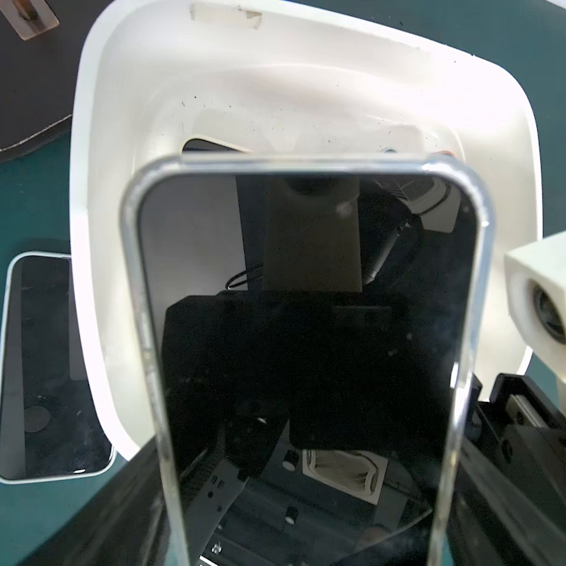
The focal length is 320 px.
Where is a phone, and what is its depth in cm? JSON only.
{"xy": [51, 443], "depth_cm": 22.6}
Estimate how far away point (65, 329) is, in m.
0.23
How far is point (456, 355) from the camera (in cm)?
7.7
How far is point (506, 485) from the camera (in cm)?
7.2
